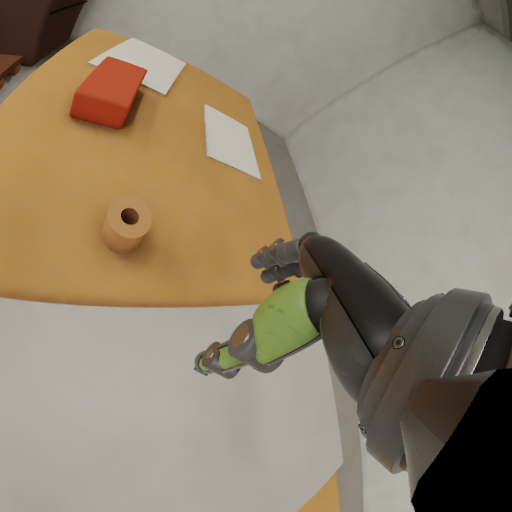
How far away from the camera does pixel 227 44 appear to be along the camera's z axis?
1.65 metres

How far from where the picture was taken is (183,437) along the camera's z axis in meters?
0.24

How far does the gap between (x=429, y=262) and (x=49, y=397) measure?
97.16 inches

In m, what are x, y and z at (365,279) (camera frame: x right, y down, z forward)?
(0.041, 0.009, 0.076)

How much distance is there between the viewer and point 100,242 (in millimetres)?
282

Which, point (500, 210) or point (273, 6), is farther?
point (273, 6)

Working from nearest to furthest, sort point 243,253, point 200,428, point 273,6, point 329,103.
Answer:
point 200,428 → point 243,253 → point 273,6 → point 329,103

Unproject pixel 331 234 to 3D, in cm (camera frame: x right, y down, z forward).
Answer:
(90.0, -25.6, 253.1)

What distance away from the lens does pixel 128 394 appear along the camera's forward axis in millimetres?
218

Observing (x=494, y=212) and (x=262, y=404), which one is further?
(x=494, y=212)

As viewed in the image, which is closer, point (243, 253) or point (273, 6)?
point (243, 253)

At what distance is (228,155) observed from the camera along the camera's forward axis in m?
0.59

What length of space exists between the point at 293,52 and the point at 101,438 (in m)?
3.21

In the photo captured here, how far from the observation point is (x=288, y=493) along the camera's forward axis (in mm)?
282

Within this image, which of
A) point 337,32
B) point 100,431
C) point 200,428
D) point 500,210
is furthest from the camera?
point 337,32

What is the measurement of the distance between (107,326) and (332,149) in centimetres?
305.6

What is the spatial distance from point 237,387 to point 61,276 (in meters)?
0.33

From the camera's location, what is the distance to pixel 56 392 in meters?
0.15

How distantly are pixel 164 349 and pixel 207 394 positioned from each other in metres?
0.10

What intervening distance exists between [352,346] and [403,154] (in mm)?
2716

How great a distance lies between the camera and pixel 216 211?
486mm

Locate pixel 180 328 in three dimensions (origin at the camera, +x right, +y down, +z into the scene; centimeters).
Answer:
(-11.6, 11.1, 31.4)

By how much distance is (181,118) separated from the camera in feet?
1.70
